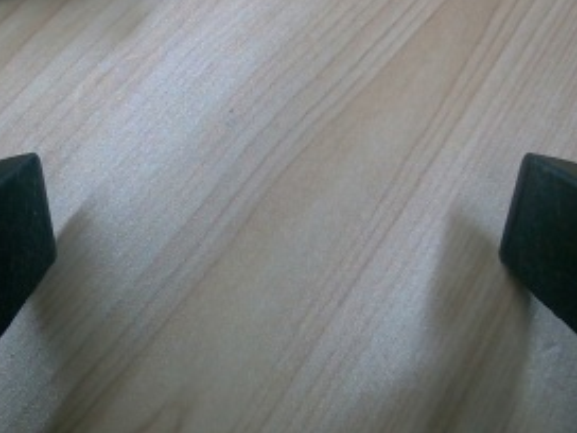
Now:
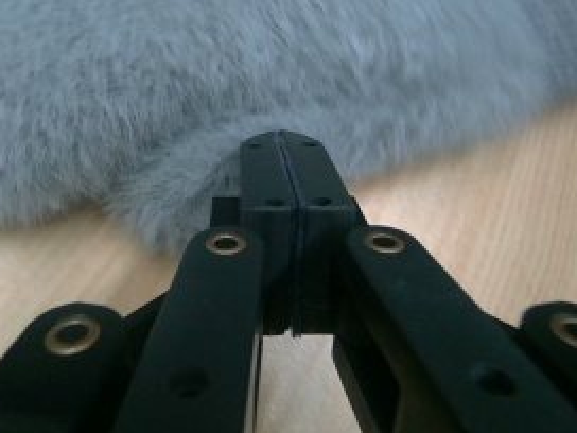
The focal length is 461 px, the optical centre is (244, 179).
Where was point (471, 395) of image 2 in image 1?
on the gripper
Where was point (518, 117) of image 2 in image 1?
out of view
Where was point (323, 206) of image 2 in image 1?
moved
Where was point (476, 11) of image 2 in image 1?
out of view
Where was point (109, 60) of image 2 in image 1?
out of view
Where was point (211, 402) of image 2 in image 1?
on the gripper
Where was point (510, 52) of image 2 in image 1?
out of view
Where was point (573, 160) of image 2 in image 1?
out of view
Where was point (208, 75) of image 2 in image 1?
out of view
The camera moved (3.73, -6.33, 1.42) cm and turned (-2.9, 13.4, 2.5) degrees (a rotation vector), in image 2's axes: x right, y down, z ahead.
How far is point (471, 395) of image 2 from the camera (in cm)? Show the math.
Same point in image 1: it moves with the camera, so can't triangulate
Estimated depth ≈ 4.6 cm
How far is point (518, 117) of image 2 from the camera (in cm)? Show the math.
Same point in image 1: out of view, so can't triangulate
Estimated depth ≈ 14.3 cm
